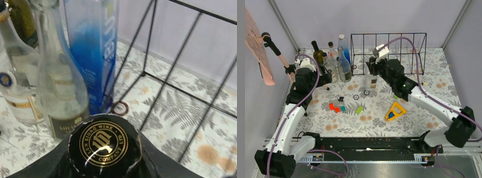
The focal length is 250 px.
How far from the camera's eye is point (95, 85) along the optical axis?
1.438ft

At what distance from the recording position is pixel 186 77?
1.999 ft

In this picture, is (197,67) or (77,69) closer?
(77,69)

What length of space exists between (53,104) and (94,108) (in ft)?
0.427

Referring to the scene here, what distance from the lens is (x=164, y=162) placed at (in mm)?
92

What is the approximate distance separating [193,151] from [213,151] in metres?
0.039

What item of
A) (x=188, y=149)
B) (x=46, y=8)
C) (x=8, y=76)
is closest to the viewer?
(x=46, y=8)

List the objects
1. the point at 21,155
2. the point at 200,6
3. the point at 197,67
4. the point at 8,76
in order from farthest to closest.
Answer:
the point at 197,67
the point at 200,6
the point at 21,155
the point at 8,76

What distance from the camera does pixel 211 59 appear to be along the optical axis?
23.25 inches

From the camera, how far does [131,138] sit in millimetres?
116

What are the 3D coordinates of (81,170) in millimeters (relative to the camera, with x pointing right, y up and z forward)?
(-16, -35, 105)

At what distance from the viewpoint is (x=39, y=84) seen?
35.6 cm

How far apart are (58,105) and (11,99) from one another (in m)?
0.114

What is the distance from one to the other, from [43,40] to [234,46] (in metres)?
0.409

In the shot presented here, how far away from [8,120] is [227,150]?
0.451 metres

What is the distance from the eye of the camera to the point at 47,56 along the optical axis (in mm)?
321

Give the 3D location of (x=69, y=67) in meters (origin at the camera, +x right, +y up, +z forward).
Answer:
(-0.068, 0.029, 0.346)

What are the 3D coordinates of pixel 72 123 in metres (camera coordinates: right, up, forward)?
(-0.078, -0.058, 0.406)

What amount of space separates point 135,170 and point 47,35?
0.232 m

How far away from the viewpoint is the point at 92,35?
1.175 feet

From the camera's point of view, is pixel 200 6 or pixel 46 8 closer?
pixel 46 8

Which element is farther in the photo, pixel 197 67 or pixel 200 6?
pixel 197 67

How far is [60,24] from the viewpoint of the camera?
0.994 feet
